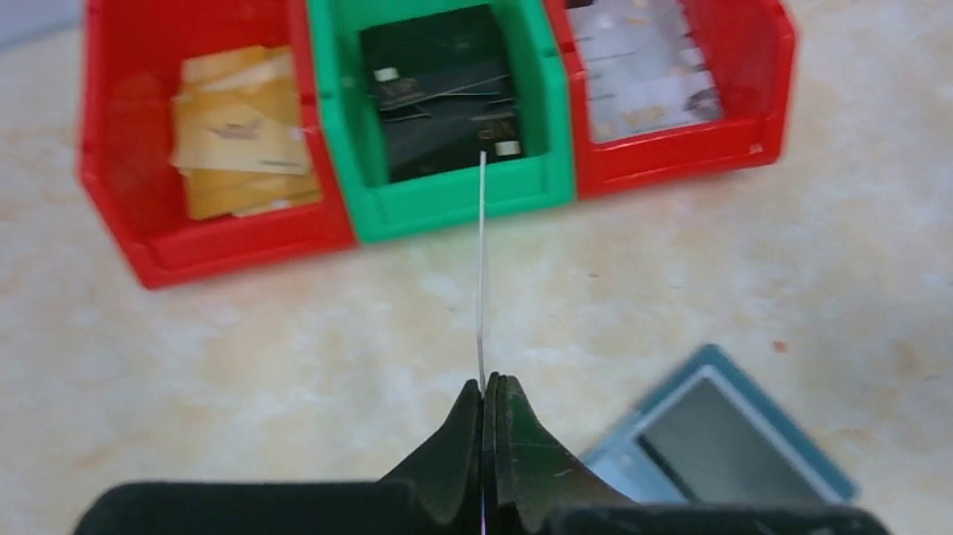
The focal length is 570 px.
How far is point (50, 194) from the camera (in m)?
0.363
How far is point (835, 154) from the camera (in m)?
0.350
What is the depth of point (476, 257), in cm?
33.6
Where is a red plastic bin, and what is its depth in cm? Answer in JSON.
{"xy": [145, 33], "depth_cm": 34.2}
